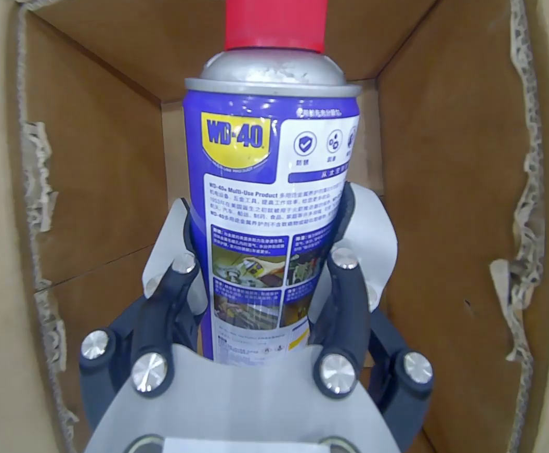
| distance from camera to the blue spray can at (x=271, y=145) | 2.6 inches |
| distance from camera to the point at (x=224, y=113) | 2.5 inches |
| distance from camera to the point at (x=394, y=152) | 8.3 inches |
| distance from camera to the point at (x=365, y=322) | 2.9 inches |
| distance from camera to the point at (x=94, y=136) | 5.9 inches |
| distance from camera to the point at (x=370, y=53) | 7.0 inches |
